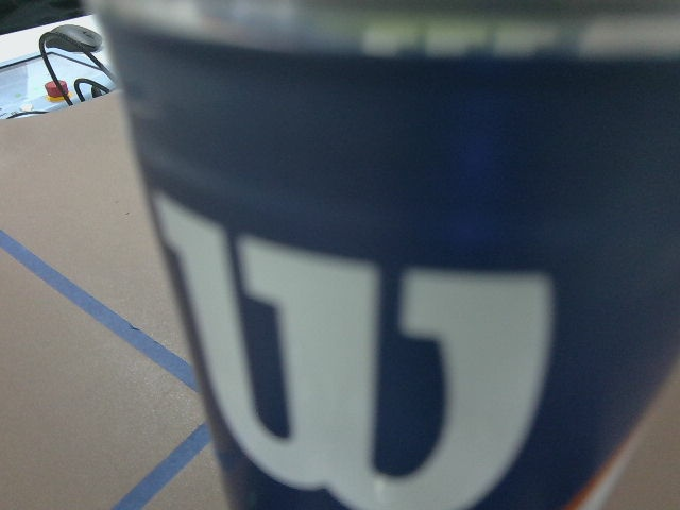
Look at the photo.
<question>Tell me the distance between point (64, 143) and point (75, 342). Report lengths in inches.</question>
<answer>10.1 in</answer>
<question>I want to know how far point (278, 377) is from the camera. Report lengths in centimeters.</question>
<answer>14.3 cm</answer>
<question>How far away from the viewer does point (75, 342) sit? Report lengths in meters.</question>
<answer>0.280 m</answer>
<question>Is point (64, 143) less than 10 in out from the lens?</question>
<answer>nope</answer>
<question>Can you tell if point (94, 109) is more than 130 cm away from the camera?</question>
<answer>nope</answer>
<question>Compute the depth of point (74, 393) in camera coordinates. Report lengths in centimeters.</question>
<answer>25.4 cm</answer>
